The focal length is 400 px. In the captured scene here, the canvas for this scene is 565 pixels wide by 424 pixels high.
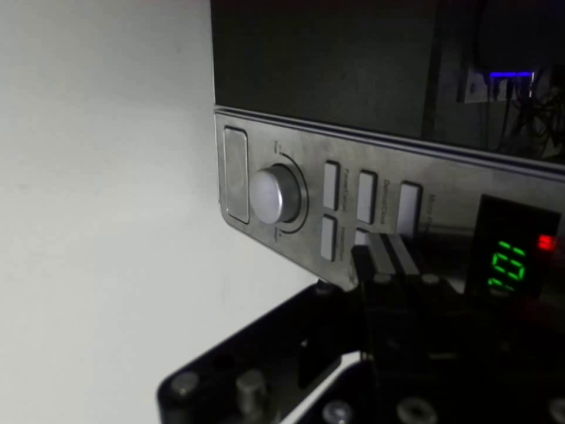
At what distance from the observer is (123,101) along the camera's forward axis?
0.796 ft

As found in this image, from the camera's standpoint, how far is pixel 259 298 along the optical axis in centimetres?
35.5

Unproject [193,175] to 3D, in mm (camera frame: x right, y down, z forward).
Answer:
(-61, -26, 284)

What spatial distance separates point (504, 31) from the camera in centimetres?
12.1

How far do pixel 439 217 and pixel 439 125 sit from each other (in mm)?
34

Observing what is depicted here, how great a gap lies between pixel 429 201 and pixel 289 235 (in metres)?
0.092

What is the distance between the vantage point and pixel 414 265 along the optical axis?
136 mm

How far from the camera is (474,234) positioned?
0.138 metres

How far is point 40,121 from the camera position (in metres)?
0.220

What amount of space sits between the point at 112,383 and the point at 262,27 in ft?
0.836

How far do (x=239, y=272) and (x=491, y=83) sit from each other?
248 mm

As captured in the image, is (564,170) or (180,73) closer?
(564,170)

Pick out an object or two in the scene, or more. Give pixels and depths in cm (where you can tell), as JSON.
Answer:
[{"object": "lit green display", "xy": [512, 254], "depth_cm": 12.8}, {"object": "long button", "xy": [408, 209], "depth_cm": 15.7}, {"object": "small button", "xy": [360, 237]}, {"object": "round knob", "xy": [275, 195], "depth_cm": 20.9}]

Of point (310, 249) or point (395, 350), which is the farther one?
point (310, 249)

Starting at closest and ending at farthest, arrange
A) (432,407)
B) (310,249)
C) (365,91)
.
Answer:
(432,407), (365,91), (310,249)

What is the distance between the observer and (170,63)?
253 millimetres

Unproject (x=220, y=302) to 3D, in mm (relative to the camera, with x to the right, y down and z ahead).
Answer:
(-50, 73, 329)

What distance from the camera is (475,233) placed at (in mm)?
137
